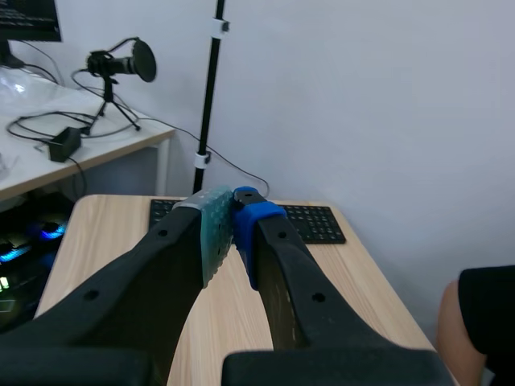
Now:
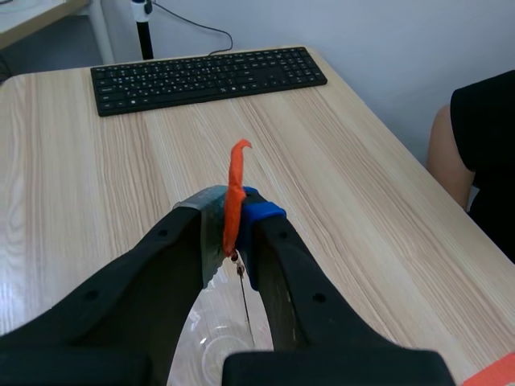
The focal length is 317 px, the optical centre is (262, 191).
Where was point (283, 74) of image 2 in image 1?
[308, 229]
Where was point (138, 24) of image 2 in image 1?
[197, 169]
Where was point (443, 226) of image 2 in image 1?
out of view
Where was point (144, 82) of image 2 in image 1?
hidden
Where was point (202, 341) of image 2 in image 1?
out of view
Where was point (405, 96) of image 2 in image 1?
[417, 263]
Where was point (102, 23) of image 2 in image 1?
[166, 156]
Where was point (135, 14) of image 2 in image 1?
[196, 161]
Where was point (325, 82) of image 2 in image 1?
[344, 242]
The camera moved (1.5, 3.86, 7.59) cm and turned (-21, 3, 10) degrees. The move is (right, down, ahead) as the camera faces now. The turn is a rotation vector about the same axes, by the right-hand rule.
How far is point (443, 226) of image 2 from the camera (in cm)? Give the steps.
In image 1: out of view, so can't triangulate
Depth ~ 42.5 cm
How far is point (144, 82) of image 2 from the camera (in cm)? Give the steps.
In image 1: hidden, so can't triangulate
Depth ~ 52.2 cm
